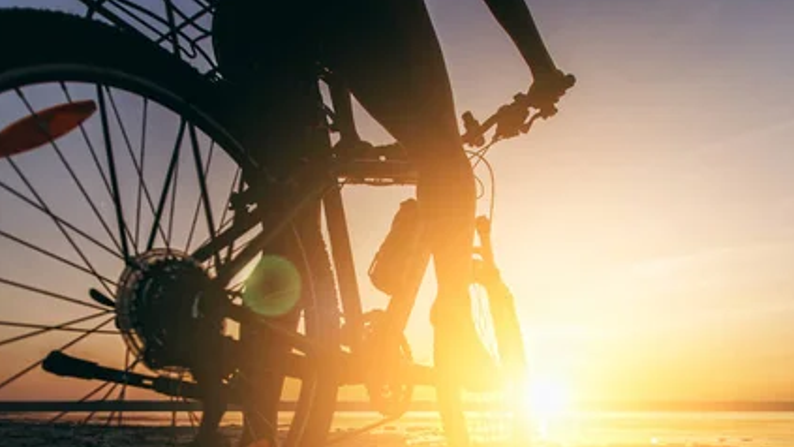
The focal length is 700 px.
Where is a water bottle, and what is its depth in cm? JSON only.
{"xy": [398, 248], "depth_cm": 127.2}
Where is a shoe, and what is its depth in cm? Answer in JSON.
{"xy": [462, 348], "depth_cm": 129.5}
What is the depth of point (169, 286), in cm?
74.0
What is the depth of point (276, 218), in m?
0.854
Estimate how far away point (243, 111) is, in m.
0.819
